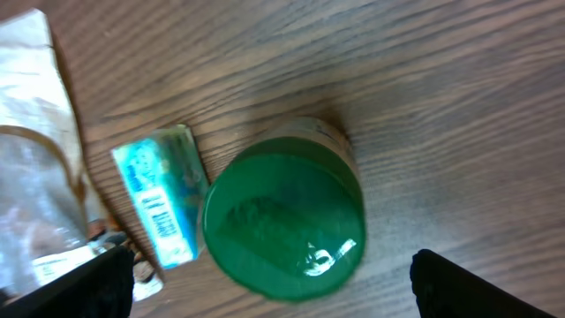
What would you say the width of the teal packet is?
Roughly 0.049 meters.
Determine the length of the teal packet.
I make the teal packet about 0.072 meters.
